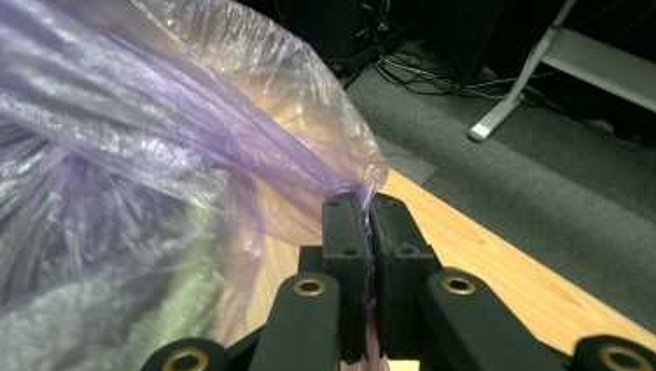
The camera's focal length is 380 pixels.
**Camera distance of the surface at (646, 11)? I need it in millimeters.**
Its depth is about 1420 mm.

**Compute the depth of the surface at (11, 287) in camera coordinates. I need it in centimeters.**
20.5 cm, roughly.

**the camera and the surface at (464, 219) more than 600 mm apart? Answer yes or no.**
No.

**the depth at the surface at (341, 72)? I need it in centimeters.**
Approximately 166.2 cm.

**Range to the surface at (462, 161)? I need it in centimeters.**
The surface at (462, 161) sits about 145.1 cm away.

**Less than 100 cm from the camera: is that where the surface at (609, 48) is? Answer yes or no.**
No.

